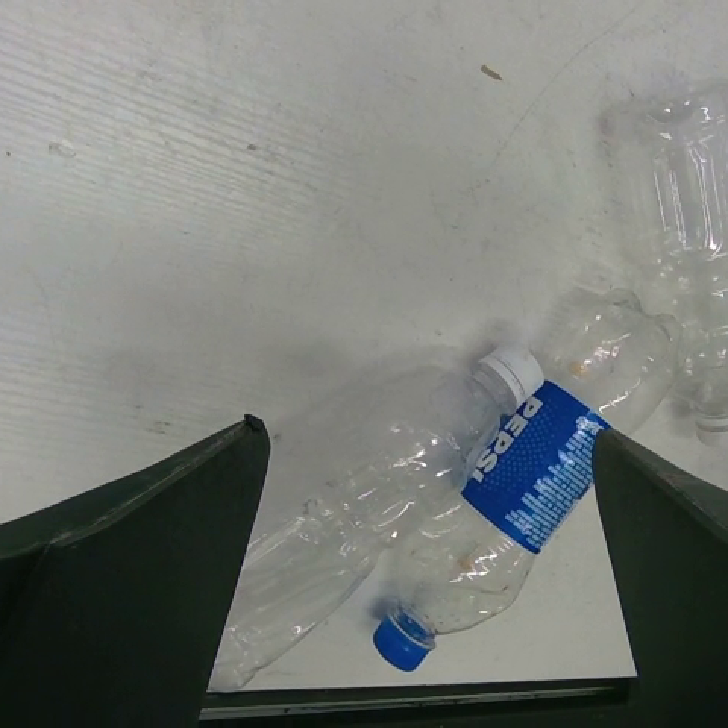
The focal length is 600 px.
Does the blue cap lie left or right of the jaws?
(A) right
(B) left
B
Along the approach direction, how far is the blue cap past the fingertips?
0.6 cm
